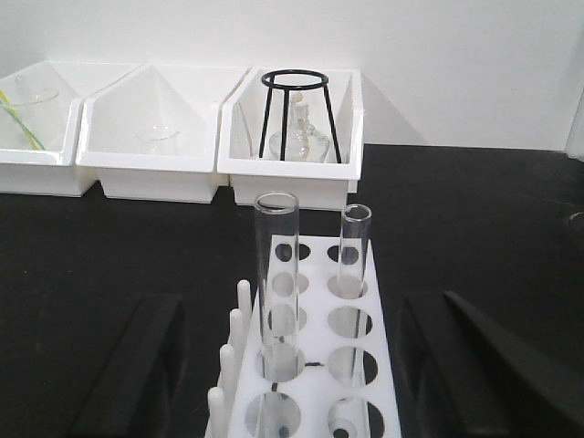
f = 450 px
1. Say the depth of the white rack seen at (x=317, y=333).
23cm
2. How far does the surface at (x=557, y=391) lie from the point of view of this shot?
7cm
3. I'd like the distance from the camera to the test tube seen at (x=275, y=275).
19cm
4. Measure the straight-line distance from the white rack seen at (x=317, y=333) to the test tube seen at (x=275, y=275).
6cm
5. In terms of depth, which comes first from the camera: the surface at (x=445, y=246) or the surface at (x=265, y=299)?
The surface at (x=265, y=299)
6. From the camera, how far is the surface at (x=349, y=101)?
57cm
7. What depth does the camera see the surface at (x=23, y=47) at?
68cm
